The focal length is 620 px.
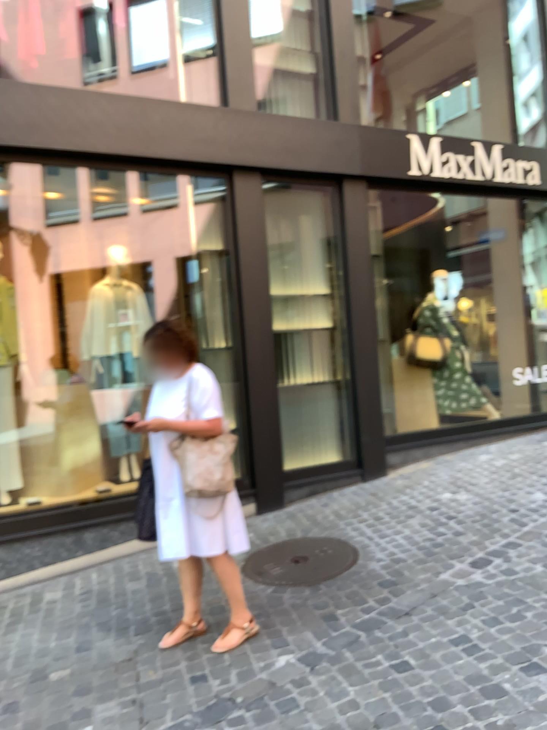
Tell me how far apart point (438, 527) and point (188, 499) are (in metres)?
1.97

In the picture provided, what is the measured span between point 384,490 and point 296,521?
84 cm

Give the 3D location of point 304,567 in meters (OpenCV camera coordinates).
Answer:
(0.18, 1.25, 3.77)

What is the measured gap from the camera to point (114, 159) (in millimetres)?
4531

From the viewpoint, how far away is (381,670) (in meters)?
2.56

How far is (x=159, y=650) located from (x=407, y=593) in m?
1.29

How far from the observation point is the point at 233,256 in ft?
16.4

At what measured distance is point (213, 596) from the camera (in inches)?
135

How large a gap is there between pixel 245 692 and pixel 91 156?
3.61 meters

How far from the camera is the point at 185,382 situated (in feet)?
9.72

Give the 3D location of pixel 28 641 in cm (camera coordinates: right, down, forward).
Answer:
(-132, 149, 330)

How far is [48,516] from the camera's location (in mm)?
4223

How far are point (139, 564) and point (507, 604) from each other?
234 centimetres

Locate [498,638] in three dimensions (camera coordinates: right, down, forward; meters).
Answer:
(0.95, 1.17, 2.62)

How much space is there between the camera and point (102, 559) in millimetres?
4293

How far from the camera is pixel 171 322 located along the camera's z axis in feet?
10.2

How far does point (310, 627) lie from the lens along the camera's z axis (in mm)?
3027
